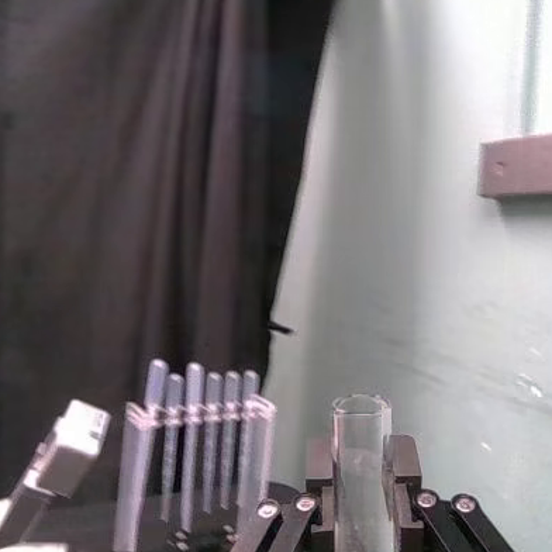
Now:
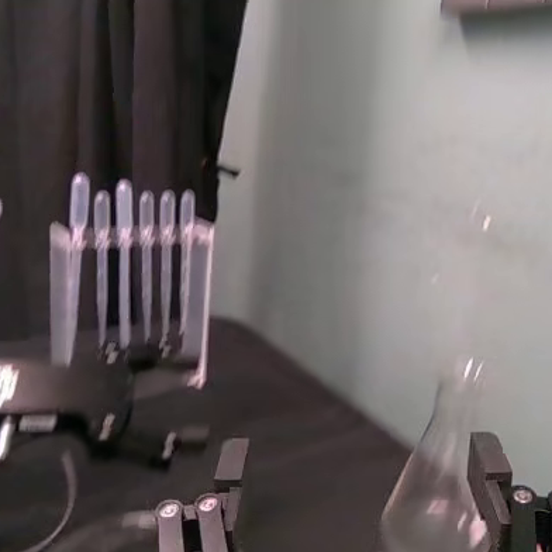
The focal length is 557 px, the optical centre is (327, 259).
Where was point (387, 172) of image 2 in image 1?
[435, 336]
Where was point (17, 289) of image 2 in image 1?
hidden
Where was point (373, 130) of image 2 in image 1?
[420, 296]
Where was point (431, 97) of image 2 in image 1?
[474, 270]
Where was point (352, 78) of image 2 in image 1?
[399, 248]
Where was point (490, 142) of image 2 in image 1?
[533, 315]
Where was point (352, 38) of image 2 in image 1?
[398, 214]
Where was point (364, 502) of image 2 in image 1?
out of view
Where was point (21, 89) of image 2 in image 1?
[101, 260]
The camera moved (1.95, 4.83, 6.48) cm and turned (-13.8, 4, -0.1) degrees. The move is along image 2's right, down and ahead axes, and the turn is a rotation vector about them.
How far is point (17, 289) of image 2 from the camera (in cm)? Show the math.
Match in image 1: hidden, so can't triangulate
Estimated depth ≈ 116.6 cm
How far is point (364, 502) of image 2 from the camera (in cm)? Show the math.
Match in image 1: out of view, so can't triangulate
Estimated depth ≈ 46.2 cm
